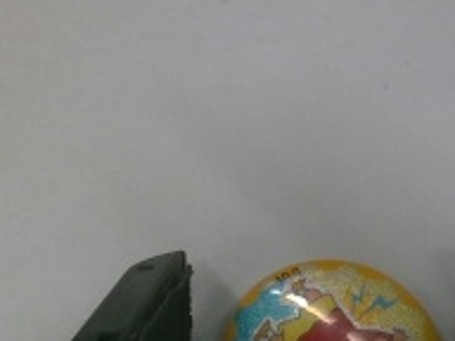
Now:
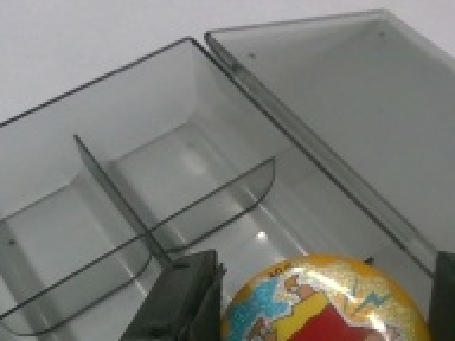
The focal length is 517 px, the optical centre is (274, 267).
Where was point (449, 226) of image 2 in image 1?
out of view
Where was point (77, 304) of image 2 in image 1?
out of view
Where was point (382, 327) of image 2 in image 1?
moved
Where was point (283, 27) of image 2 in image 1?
out of view
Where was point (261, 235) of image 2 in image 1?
out of view
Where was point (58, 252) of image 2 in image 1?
out of view
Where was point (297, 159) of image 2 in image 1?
out of view
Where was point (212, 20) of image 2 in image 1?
out of view
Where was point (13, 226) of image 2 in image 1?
out of view
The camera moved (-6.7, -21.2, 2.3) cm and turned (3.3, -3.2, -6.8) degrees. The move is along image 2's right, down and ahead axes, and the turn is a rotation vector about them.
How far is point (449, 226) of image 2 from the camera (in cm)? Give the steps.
In image 1: out of view, so can't triangulate
Depth by eye ≈ 22.5 cm
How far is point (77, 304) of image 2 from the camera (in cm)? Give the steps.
In image 1: out of view, so can't triangulate
Depth by eye ≈ 19.6 cm
